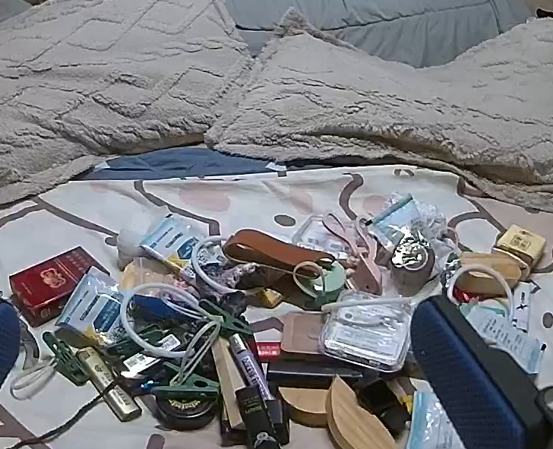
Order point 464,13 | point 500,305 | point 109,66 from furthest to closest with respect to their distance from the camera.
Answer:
point 464,13
point 109,66
point 500,305

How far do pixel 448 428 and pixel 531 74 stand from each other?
638 mm

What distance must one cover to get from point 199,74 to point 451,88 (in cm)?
43.9

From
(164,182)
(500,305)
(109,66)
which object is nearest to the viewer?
(500,305)

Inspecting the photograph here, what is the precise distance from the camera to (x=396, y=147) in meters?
0.646

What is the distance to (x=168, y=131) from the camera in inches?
27.43

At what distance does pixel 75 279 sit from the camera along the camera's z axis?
1.364 feet

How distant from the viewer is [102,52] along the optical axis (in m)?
0.682

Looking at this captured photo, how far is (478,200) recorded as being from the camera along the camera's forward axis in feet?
2.026

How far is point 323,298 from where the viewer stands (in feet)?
1.434

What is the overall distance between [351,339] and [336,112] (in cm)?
39.8

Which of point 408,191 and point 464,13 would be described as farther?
point 464,13

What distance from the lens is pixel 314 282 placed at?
452mm

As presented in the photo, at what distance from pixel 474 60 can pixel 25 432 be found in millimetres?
929

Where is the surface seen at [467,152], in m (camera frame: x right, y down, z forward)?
(0.272, -0.094, 0.617)

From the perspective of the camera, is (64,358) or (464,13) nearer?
(64,358)

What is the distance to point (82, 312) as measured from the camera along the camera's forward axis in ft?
1.252

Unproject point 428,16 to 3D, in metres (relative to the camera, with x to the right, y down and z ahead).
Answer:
(0.362, -0.458, 0.952)

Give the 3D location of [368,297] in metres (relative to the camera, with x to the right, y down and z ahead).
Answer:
(0.082, 0.065, 0.407)

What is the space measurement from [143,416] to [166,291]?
12.2 centimetres

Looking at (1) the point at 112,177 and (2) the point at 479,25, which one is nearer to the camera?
(1) the point at 112,177

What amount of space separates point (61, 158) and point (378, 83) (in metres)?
0.516

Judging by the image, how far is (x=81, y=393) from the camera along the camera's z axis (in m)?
0.339
